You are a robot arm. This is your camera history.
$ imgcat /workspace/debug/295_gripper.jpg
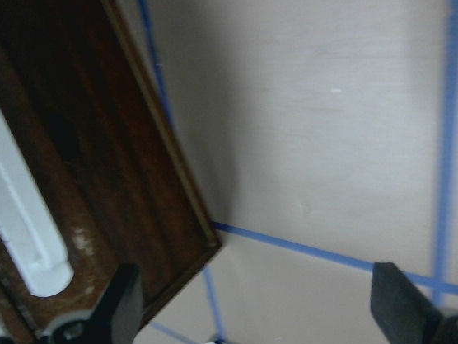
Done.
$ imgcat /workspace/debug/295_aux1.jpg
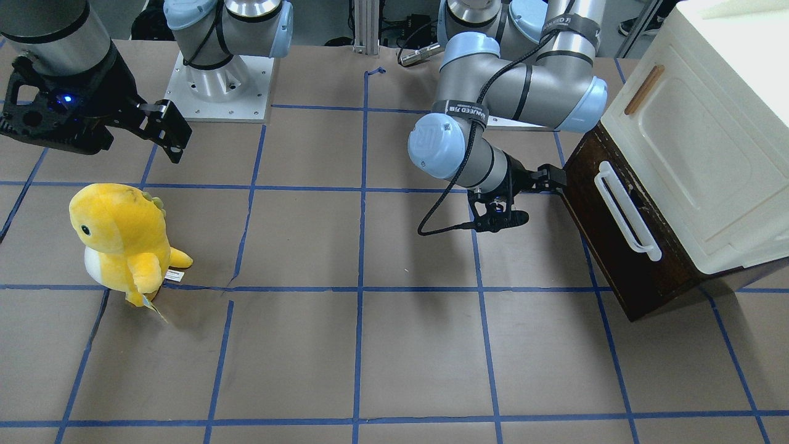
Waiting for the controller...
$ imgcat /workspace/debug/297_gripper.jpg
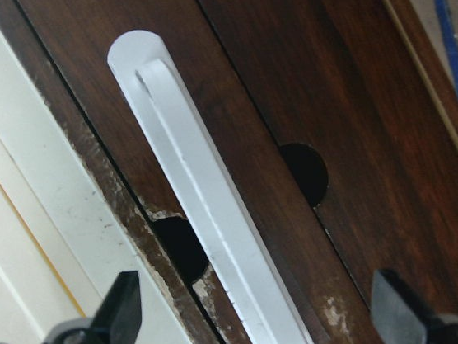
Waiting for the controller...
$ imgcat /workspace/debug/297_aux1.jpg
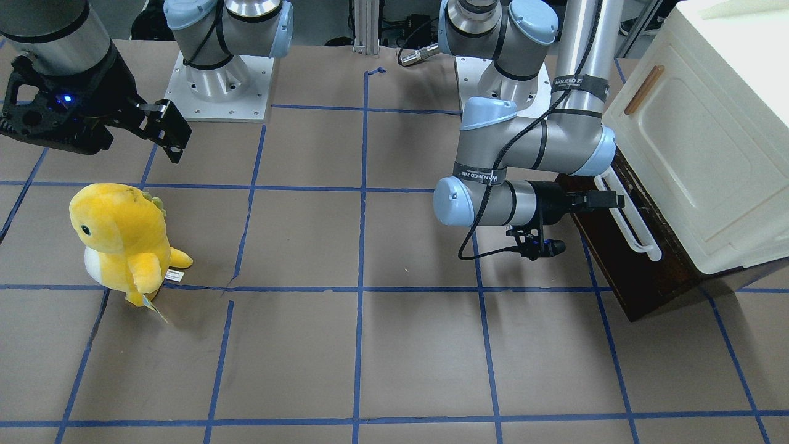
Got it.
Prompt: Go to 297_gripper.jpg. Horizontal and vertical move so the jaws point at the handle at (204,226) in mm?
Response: Slide 23 mm left and 8 mm up.

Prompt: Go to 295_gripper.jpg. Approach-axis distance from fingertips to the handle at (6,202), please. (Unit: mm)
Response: About 81 mm.

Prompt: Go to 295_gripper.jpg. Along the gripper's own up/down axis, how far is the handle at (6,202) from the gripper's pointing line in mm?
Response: That's 4 mm up, gripper frame.

